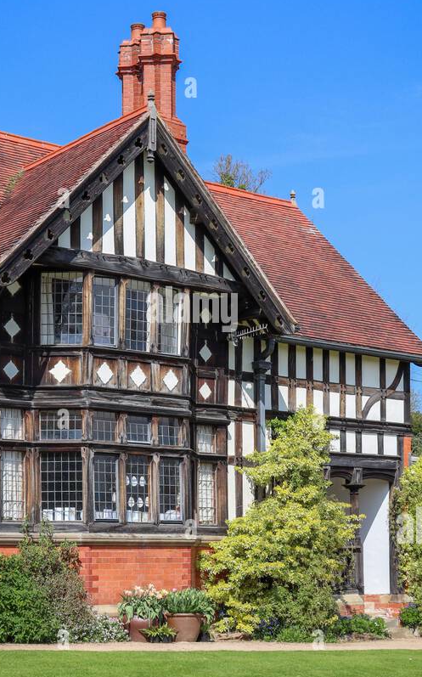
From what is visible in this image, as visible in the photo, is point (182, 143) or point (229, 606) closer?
point (229, 606)

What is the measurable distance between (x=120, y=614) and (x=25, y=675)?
6300 millimetres

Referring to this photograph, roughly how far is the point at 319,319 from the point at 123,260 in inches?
268

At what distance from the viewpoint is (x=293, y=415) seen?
2688 cm

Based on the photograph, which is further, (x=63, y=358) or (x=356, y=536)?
(x=356, y=536)

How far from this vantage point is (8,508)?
22203 millimetres

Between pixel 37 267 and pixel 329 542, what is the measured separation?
25.0 feet

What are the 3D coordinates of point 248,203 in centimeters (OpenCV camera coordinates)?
(95, -343, 3160)

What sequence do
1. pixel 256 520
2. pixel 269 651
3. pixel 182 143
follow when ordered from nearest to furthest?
pixel 269 651 → pixel 256 520 → pixel 182 143

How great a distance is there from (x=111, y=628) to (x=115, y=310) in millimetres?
5749

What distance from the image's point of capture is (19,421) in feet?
74.0

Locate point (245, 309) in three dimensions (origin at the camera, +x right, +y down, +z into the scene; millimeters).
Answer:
(715, -593, 25536)

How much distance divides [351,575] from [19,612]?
11.4 metres

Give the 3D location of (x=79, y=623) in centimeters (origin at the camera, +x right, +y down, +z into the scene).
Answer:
(-223, 483, 2097)

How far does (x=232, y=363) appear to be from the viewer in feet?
85.2

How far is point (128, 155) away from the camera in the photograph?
2310cm

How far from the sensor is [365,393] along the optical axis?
2935cm

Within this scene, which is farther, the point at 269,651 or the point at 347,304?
the point at 347,304

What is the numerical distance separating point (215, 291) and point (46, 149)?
5683mm

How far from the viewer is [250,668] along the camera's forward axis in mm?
17706

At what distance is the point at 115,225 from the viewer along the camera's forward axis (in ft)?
76.2

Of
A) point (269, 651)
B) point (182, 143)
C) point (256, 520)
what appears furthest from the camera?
point (182, 143)

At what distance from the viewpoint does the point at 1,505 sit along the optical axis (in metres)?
22.1
